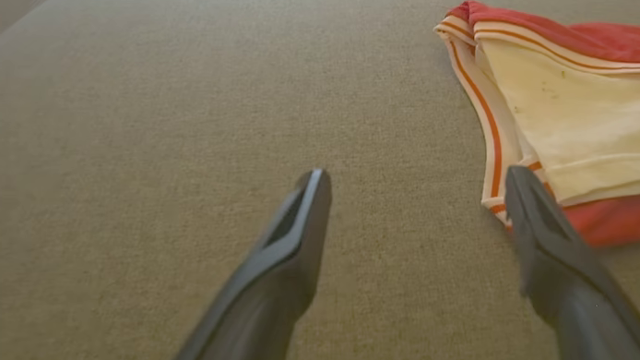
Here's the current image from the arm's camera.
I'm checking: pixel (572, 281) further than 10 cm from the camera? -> no
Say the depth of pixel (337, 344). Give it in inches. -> 7.1 in
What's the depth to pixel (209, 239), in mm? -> 213 mm
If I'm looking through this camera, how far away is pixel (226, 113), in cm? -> 26.7 cm
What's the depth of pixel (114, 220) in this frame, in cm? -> 22.5 cm
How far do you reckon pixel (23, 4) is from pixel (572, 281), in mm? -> 1561 mm
